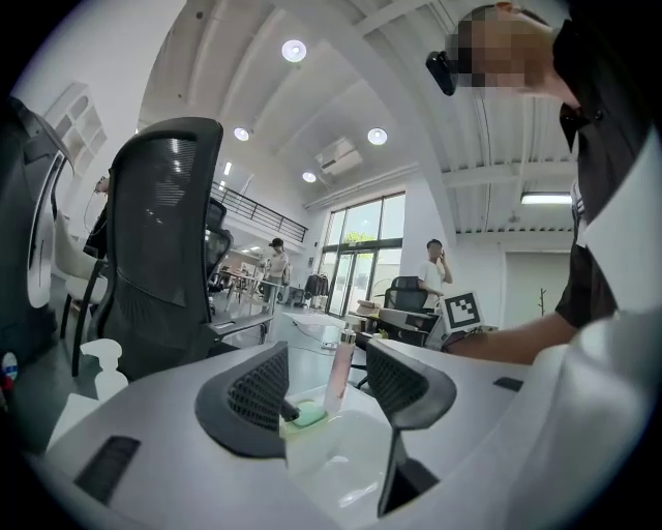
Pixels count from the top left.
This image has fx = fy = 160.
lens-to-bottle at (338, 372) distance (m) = 0.33
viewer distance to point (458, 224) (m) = 2.52
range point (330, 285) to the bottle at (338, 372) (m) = 5.30
